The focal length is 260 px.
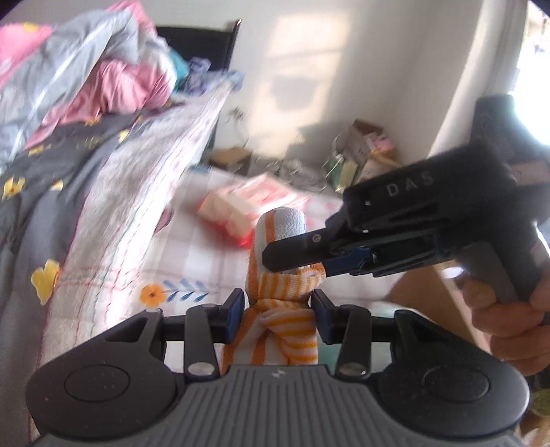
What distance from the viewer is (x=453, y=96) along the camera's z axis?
1.153 metres

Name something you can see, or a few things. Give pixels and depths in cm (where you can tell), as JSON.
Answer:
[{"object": "rolled orange-and-white striped sock", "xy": [283, 286], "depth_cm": 13.3}, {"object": "checked floral sheet", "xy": [193, 261], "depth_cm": 35.8}, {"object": "dark flowered quilt", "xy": [45, 179]}, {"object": "red-and-white tissue pack", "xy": [251, 203], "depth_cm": 42.2}]

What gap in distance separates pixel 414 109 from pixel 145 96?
5.683 feet

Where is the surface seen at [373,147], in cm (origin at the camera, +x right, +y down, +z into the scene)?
(66.9, -61.7, 163.5)

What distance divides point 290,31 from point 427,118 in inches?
44.11

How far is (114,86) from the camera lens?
2.004ft

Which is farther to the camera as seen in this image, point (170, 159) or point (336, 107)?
point (336, 107)

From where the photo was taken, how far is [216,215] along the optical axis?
41.3cm

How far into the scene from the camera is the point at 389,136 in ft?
6.022

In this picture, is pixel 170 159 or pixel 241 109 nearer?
pixel 170 159

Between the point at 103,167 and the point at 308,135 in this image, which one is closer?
the point at 103,167

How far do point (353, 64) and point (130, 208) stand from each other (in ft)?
6.234

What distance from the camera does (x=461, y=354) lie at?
57 mm

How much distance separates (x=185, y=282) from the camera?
32.7cm

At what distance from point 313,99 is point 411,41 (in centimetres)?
97.8

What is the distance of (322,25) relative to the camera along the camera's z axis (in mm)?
1346

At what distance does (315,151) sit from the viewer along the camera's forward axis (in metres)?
2.001

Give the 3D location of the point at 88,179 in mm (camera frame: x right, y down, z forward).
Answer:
(-353, -106, 376)
